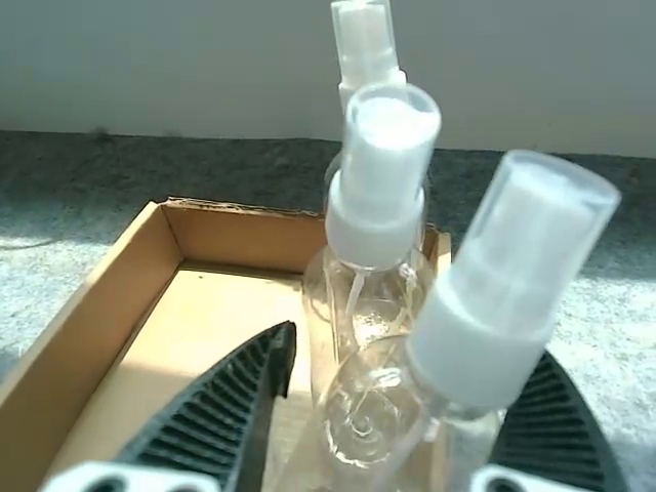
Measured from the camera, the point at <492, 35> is 29 centimetres away.
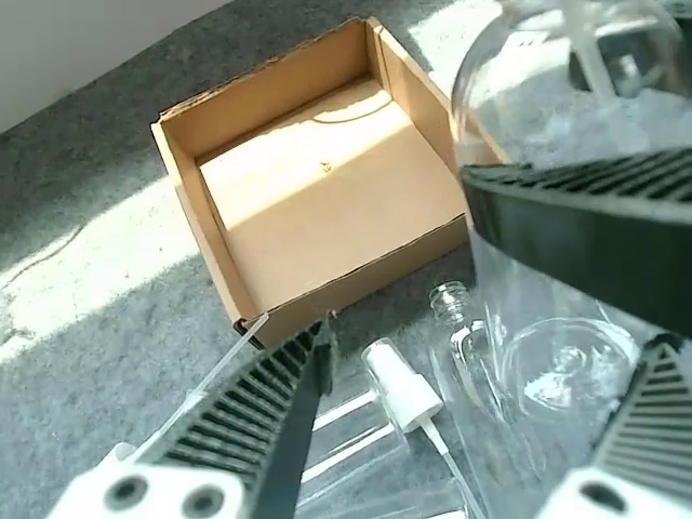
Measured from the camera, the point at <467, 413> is 23 centimetres away.
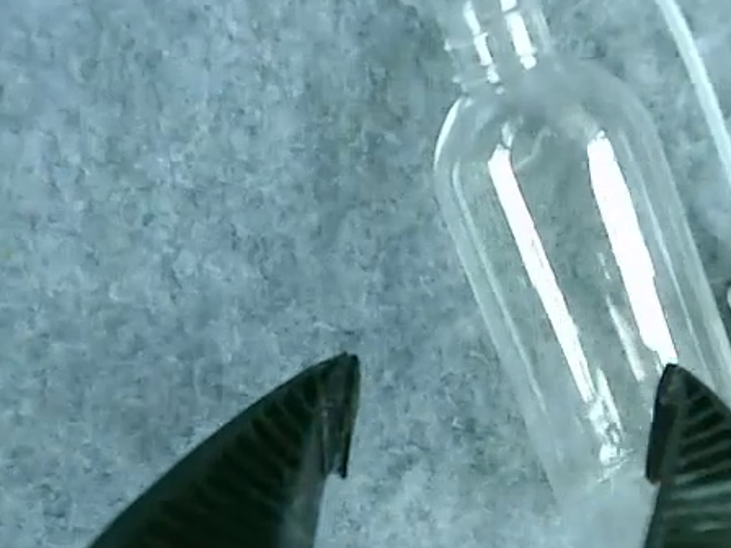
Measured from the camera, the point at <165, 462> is 17 centimetres away.
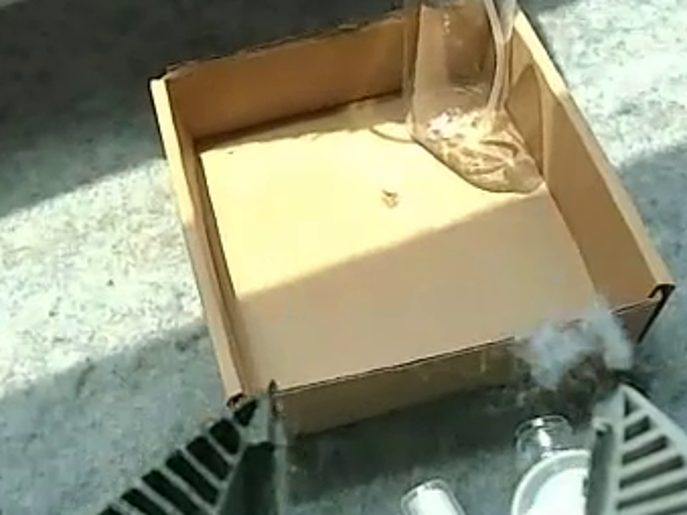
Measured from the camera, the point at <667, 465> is 11 centimetres away.
